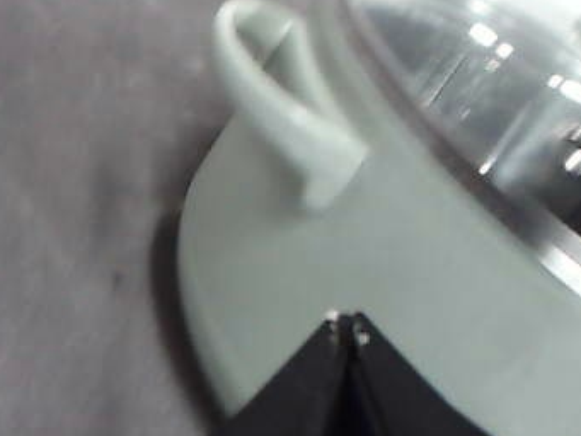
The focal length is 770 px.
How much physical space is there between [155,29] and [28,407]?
280 mm

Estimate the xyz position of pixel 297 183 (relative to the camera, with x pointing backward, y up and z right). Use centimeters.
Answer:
(-23.6, 1.1, 0.2)

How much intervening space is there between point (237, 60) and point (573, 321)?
0.368 feet

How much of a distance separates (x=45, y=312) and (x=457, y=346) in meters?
0.146

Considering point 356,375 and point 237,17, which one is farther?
point 237,17

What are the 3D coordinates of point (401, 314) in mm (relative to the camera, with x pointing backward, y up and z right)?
(-216, -27, 31)

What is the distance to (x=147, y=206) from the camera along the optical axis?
13.57 inches

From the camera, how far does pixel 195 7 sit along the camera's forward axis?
1.706 ft

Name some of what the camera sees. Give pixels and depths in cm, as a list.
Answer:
- pot [351,268]: 22.5 cm
- side handle [287,108]: 20.8 cm

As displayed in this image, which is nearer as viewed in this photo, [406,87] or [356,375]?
[356,375]

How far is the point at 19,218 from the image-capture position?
30.3 cm

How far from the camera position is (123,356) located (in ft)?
0.915

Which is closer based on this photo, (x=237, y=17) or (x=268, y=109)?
(x=268, y=109)

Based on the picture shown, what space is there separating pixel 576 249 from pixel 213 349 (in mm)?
131

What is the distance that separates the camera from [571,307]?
0.192 meters

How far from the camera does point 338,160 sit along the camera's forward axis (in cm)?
21.4

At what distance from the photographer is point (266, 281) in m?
0.250

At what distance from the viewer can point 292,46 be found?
9.73 inches
